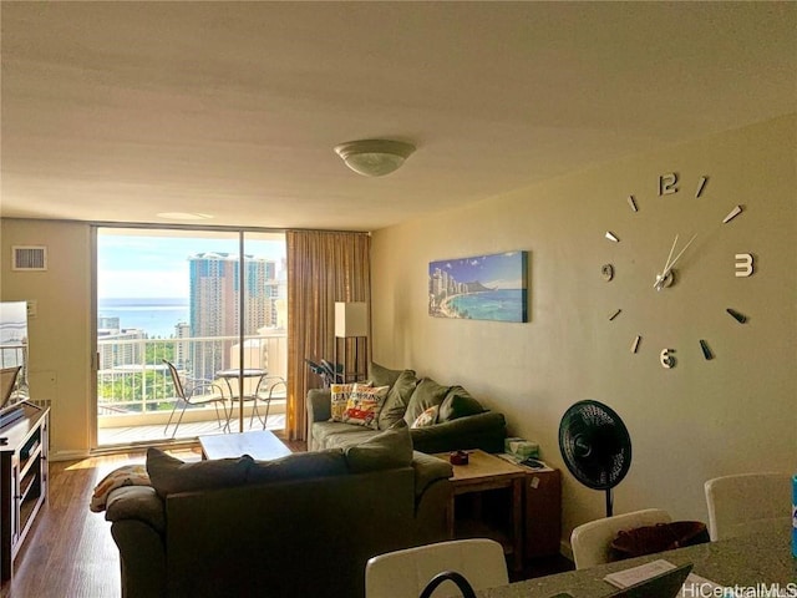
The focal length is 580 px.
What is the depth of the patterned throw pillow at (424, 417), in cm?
426.6
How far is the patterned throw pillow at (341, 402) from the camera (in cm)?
528.5
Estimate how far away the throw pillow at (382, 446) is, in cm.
282.0
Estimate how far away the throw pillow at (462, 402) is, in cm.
404.7
